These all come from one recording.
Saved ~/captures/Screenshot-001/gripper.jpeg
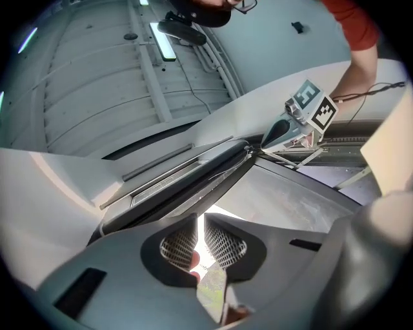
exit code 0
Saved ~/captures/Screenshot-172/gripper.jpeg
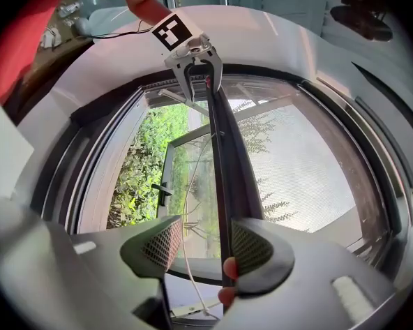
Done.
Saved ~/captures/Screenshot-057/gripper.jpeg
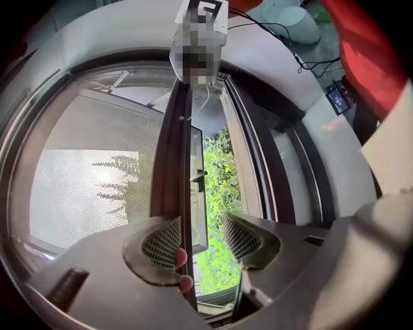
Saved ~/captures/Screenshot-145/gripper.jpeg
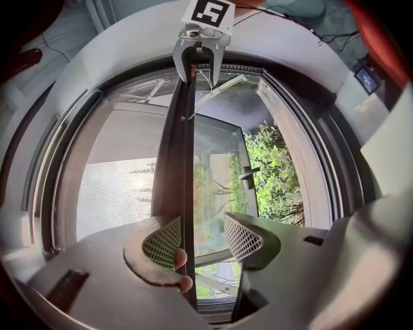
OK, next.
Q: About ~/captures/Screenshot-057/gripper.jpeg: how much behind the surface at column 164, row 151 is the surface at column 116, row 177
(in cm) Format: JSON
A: {"estimate_cm": 17.6}
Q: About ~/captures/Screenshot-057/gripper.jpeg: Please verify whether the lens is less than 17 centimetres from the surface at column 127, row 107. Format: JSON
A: {"estimate": false}
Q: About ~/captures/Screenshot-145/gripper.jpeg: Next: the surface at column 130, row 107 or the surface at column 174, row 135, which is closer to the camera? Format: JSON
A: {"estimate": "surface at column 174, row 135"}
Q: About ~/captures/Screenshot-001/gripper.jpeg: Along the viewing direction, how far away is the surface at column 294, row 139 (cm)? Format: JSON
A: {"estimate_cm": 15.7}
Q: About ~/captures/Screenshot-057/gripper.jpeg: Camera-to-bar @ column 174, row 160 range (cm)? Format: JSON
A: {"estimate_cm": 11.2}
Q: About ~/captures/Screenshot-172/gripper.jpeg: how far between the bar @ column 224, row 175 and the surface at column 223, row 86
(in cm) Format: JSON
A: {"estimate_cm": 44.5}
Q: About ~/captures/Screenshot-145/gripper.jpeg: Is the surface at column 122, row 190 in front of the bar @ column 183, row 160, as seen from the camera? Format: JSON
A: {"estimate": false}
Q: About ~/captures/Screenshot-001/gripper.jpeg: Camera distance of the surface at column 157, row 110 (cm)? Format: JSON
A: {"estimate_cm": 110.2}
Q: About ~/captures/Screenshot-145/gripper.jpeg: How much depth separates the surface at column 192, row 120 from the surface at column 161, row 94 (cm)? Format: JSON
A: {"estimate_cm": 24.6}
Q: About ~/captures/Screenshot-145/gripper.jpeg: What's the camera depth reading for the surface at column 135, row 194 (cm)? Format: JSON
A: {"estimate_cm": 28.6}
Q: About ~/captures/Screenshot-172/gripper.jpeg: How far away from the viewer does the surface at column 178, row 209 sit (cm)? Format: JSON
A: {"estimate_cm": 44.7}
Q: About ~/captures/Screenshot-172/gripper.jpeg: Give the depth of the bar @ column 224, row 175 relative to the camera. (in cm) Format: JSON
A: {"estimate_cm": 12.7}
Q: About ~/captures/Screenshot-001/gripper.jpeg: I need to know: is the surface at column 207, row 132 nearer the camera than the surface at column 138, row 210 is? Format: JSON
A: {"estimate": false}
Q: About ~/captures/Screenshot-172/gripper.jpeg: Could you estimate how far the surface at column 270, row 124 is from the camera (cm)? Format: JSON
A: {"estimate_cm": 42.4}
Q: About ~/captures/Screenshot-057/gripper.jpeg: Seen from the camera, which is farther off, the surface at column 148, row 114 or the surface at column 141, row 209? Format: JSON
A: {"estimate": "surface at column 148, row 114"}
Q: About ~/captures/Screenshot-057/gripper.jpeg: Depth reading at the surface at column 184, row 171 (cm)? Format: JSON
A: {"estimate_cm": 11.3}
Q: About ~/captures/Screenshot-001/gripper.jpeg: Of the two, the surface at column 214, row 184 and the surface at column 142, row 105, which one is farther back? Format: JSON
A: {"estimate": "surface at column 142, row 105"}
